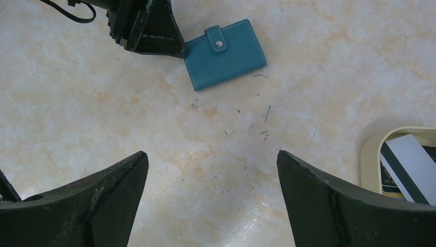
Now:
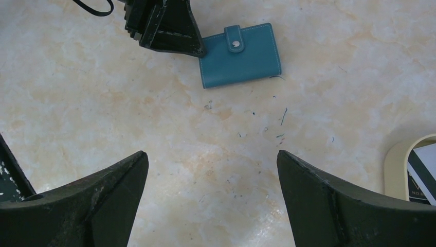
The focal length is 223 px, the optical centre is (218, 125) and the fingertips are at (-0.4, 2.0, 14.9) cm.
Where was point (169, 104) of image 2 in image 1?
[156, 103]
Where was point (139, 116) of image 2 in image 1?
[126, 116]
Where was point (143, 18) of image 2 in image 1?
[127, 24]
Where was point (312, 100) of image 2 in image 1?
[294, 97]
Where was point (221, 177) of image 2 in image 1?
[208, 174]
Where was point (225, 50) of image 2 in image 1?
[209, 50]
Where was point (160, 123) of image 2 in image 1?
[147, 123]
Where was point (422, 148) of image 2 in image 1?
[393, 141]
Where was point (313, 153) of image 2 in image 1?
[296, 148]
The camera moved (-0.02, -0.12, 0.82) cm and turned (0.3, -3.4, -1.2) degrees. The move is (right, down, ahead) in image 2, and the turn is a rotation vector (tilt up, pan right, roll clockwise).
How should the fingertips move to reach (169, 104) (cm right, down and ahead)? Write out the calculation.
In image 1: (156, 103)
Lens distortion: small
Without the rotation = (156, 103) rotated by (-0.3, 3.4, 1.2) degrees = (171, 103)
Disparity in x = 171 − 169 = 2 px, too small to triangulate
Depth by eye ≈ 31.2 cm
Right of the camera = (x − centre x) × depth / focal length = (169 − 218) × 31.2 / 223 = -6.9 cm
Down from the camera = (y − centre y) × depth / focal length = (104 − 125) × 31.2 / 223 = -2.9 cm
Offset = (right, down, depth) − fingertips = (-6.9, -2.9, 31.2) − (-0.4, 2.0, 14.9) = (-6.5, -4.9, 16.3) cm
Is that point where the fingertips would close? no
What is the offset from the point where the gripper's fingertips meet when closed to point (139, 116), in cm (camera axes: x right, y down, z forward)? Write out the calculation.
In image 1: (126, 116)
Lens distortion: small
Without the rotation = (126, 116) rotated by (-0.3, 3.4, 1.2) degrees = (141, 116)
Disparity in x = 141 − 139 = 2 px, too small to triangulate
Depth by eye ≈ 31.5 cm
Right of the camera = (x − centre x) × depth / focal length = (139 − 218) × 31.5 / 223 = -11.2 cm
Down from the camera = (y − centre y) × depth / focal length = (116 − 125) × 31.5 / 223 = -1.3 cm
Offset = (right, down, depth) − fingertips = (-11.2, -1.3, 31.5) − (-0.4, 2.0, 14.9) = (-10.8, -3.3, 16.6) cm
Is that point where the fingertips would close? no
